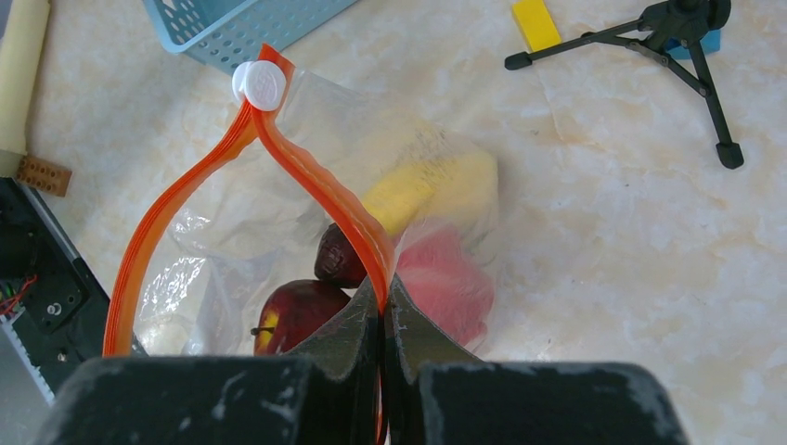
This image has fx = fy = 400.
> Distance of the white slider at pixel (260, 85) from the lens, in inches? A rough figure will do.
5 inches
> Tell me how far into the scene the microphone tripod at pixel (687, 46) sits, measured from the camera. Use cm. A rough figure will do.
28 centimeters
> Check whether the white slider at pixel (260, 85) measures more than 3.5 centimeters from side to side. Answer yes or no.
no
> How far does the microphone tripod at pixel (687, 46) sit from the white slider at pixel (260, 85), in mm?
305 millimeters
